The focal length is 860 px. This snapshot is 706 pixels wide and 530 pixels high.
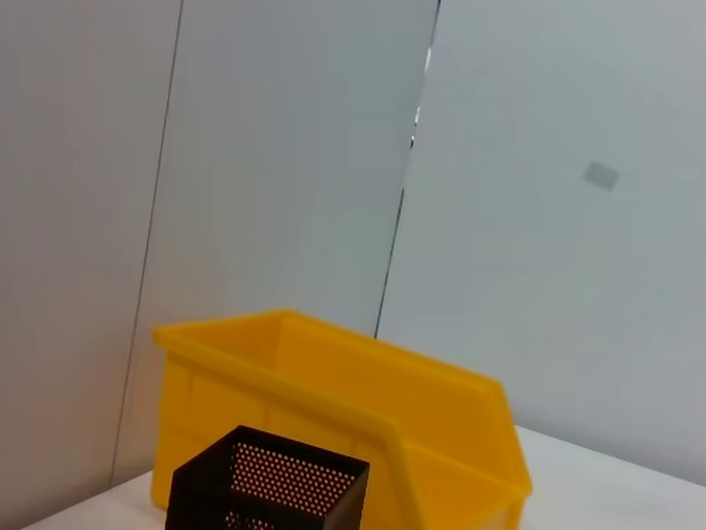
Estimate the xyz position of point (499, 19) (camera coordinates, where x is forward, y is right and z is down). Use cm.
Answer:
(88.6, 15.1, -25.4)

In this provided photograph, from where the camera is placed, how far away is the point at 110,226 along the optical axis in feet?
1.77

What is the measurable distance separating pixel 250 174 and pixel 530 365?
39.4 cm

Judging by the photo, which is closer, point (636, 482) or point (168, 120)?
point (168, 120)

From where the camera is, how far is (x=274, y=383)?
49.6 cm

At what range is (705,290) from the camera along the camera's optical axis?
0.83m

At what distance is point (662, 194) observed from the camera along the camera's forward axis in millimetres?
839

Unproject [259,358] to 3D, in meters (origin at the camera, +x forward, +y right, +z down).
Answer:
(0.634, -0.069, 0.069)

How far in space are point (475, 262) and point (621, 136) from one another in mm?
194

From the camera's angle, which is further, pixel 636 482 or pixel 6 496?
pixel 636 482

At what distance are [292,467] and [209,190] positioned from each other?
0.26 m

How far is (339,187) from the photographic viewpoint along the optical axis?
807 millimetres

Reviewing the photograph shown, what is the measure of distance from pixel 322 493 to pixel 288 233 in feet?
1.13

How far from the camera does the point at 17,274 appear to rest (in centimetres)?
47.9

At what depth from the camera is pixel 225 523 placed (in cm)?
36.7

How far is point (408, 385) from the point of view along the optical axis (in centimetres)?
59.9

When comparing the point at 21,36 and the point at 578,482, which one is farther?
the point at 578,482

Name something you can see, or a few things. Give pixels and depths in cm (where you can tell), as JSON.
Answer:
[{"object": "black mesh pen holder", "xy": [266, 506]}, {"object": "yellow bin", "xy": [363, 421], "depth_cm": 46.4}]
